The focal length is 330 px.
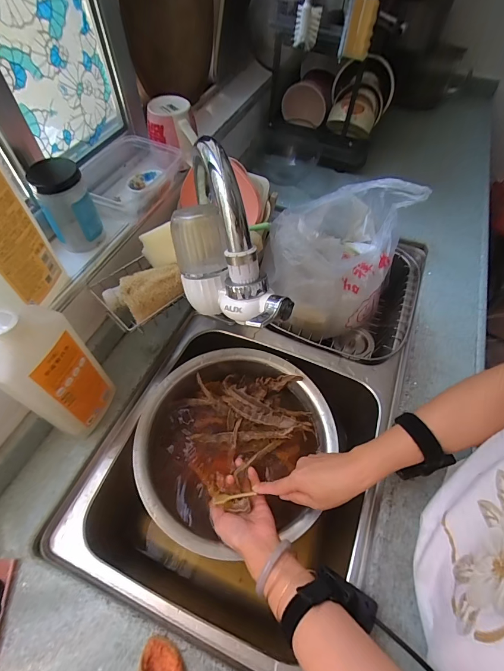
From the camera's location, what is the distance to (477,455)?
34.1cm

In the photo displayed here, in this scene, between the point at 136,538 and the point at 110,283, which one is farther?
the point at 136,538

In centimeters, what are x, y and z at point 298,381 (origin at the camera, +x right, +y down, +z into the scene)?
(7.6, 7.6, 55.2)

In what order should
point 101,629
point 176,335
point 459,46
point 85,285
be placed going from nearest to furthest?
point 101,629 → point 85,285 → point 176,335 → point 459,46

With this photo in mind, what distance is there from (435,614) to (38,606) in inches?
16.69

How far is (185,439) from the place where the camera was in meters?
0.546

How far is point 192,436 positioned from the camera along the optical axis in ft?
1.788

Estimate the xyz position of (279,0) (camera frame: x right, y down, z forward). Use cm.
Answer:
(5.2, -63.7, 63.4)

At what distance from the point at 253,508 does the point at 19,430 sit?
0.337 meters

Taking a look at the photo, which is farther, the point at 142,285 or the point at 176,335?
the point at 176,335

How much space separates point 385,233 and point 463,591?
56.3 centimetres

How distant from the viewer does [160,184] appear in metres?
0.558

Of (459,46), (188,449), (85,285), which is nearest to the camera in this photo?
(85,285)

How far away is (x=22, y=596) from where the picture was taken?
37.9 centimetres

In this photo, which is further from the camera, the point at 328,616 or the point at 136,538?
the point at 136,538

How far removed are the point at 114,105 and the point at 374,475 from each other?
70.1 cm

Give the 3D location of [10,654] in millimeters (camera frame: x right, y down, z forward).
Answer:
(-254, 336, 352)

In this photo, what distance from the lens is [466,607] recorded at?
263 millimetres

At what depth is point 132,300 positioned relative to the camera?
43.7 cm

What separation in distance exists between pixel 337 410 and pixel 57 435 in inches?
17.92

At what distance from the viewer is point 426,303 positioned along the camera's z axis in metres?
0.624

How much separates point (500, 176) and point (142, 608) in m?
1.558

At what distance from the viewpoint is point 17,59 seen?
1.334 feet
